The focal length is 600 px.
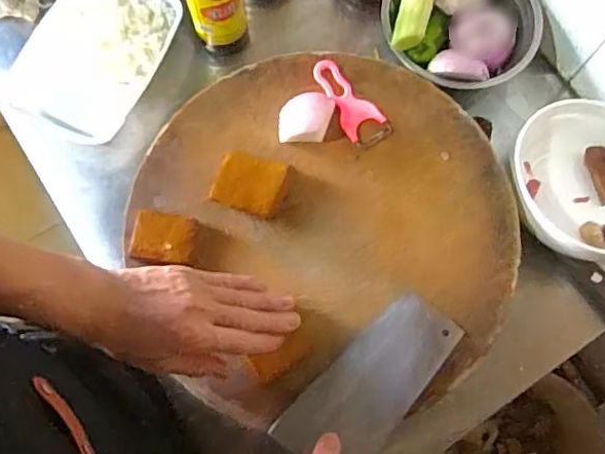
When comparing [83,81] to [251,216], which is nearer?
[251,216]

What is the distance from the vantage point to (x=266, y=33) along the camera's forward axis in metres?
0.782

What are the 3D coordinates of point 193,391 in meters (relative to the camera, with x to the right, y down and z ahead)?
(-0.101, 0.153, 0.559)

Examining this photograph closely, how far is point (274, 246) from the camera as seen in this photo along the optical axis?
59.7cm

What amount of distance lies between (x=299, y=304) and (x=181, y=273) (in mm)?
123

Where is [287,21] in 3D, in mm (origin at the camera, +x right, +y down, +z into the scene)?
(-20, -270, 784)

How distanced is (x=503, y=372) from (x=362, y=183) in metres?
0.266

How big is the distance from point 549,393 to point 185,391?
0.855 meters

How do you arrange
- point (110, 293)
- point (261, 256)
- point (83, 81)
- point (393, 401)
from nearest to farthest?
point (110, 293), point (393, 401), point (261, 256), point (83, 81)

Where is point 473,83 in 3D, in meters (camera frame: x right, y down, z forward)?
(0.193, -0.162, 0.668)

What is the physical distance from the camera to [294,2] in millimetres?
787

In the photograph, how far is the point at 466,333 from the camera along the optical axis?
0.562 meters

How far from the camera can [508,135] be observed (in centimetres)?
69.1

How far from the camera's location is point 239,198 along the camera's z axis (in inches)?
23.71

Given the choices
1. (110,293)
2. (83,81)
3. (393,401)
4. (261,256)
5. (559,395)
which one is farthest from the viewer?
(559,395)

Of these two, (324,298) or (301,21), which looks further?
(301,21)

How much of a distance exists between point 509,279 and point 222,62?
0.444 meters

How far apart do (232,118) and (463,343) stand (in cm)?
32.4

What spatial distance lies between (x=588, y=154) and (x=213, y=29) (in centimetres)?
46.3

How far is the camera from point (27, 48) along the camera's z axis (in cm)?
74.3

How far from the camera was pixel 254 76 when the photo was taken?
643 millimetres

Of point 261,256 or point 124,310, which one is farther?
point 261,256

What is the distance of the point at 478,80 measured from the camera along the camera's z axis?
667 mm
